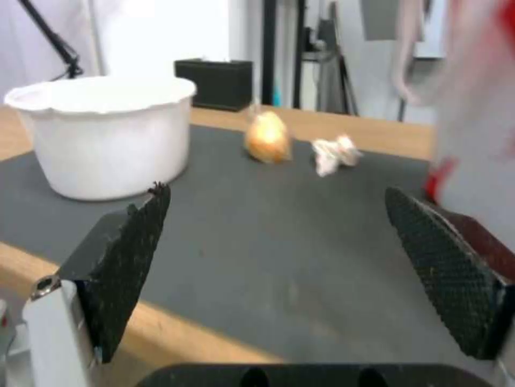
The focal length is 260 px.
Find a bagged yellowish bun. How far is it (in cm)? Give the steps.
Location: (267, 137)
Edges: (245, 137), (289, 137)
Span in the image = 289 - 245 = 44 px
Physical span: about 7.4 cm
Depth = focal length * physical span / span in the image = 260 * 7.4 / 44 = 43.7 cm
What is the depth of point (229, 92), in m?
0.721
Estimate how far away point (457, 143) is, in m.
0.237
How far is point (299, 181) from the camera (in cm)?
38.8
